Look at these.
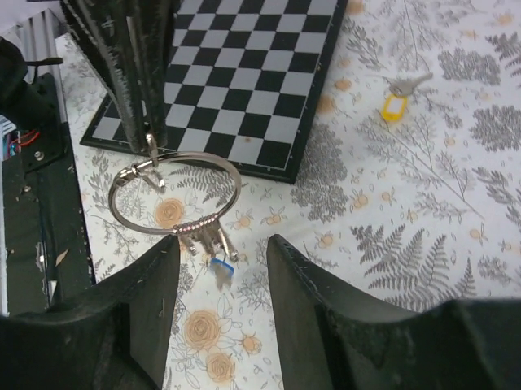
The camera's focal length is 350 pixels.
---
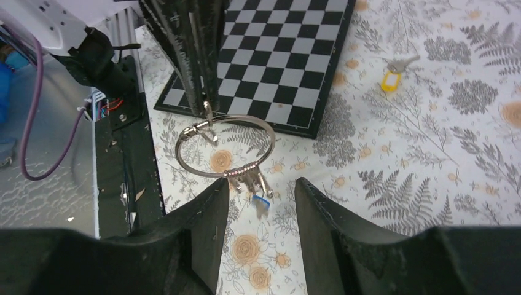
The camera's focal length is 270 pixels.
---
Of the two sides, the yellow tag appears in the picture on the right.
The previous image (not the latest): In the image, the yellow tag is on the right.
